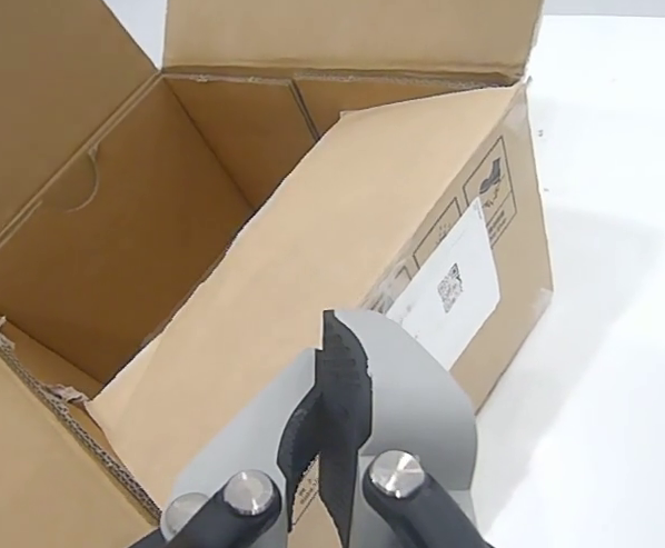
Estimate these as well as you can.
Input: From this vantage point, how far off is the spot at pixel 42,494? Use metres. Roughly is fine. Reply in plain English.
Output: Looking through the camera, the spot at pixel 42,494 is about 0.19 m away.
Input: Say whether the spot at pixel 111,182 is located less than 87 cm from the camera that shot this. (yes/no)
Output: yes
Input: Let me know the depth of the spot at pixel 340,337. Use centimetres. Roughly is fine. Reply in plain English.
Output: The spot at pixel 340,337 appears at a camera distance of 12 cm.
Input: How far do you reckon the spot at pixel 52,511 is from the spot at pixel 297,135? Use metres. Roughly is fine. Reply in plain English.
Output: Measured in 3D, the distance from the spot at pixel 52,511 to the spot at pixel 297,135 is 0.27 m.
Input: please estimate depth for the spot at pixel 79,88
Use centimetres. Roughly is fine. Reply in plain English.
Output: The spot at pixel 79,88 appears at a camera distance of 41 cm.
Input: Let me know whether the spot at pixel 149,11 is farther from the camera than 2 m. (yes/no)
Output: yes
